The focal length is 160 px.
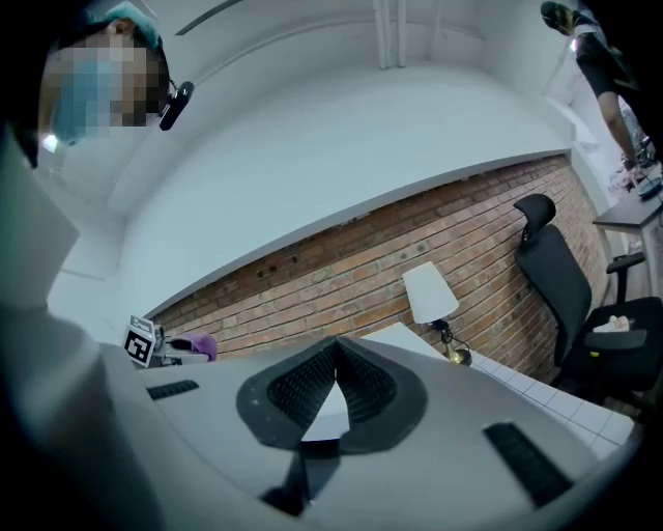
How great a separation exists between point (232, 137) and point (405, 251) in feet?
4.681

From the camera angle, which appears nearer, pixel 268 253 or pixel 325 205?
pixel 325 205

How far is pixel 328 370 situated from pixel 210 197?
1084 mm

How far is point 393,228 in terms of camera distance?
0.656 m

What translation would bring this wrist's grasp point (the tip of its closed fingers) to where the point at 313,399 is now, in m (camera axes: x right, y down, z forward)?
(-0.006, 0.033, -0.030)

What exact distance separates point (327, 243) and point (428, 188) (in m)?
0.519

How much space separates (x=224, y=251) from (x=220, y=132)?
1254mm

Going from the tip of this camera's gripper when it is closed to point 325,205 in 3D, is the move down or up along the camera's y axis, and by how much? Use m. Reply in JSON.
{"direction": "up", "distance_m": 0.262}

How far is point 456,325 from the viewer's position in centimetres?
51.6

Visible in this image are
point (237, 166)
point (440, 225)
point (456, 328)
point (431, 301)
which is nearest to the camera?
point (431, 301)

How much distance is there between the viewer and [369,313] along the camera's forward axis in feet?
1.958

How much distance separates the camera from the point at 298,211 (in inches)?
23.54

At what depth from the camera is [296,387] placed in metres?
0.065

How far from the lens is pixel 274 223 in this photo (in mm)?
608

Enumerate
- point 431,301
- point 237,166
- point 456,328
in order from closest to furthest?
1. point 431,301
2. point 456,328
3. point 237,166

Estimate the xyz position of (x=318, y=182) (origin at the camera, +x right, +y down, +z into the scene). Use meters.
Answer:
(-0.070, -0.328, 0.614)

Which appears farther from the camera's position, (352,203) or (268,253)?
(268,253)

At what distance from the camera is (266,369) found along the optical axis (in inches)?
2.40

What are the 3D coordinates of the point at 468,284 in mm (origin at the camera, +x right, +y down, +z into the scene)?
(564, 103, 540)

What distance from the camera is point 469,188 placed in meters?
0.624

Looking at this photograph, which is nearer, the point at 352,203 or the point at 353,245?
the point at 352,203

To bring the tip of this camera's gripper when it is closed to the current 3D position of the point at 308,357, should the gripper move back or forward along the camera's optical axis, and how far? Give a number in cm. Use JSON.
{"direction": "back", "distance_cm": 3.1}

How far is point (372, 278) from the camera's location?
627 mm

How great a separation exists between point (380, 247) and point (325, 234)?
0.251m

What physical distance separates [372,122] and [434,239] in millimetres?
672

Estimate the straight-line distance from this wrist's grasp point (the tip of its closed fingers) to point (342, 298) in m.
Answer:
0.536

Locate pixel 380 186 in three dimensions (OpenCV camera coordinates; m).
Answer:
(0.175, -0.286, 0.558)
